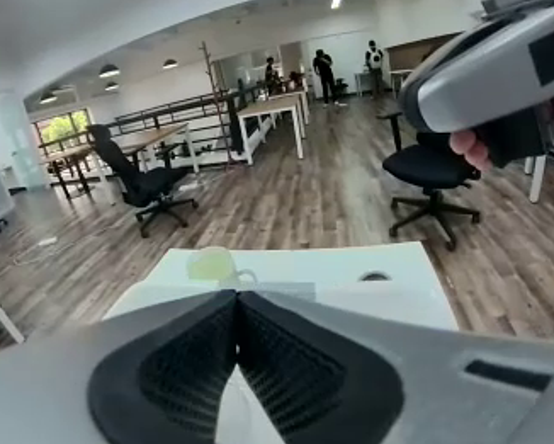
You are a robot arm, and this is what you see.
The point at 254,165 lies at roughly 3.39 meters from the camera.
Out of the point at 316,135 and the point at 196,164, closest to the camera is the point at 196,164.
The estimated distance from the point at 316,135 to the point at 196,164 is 2.09 meters.
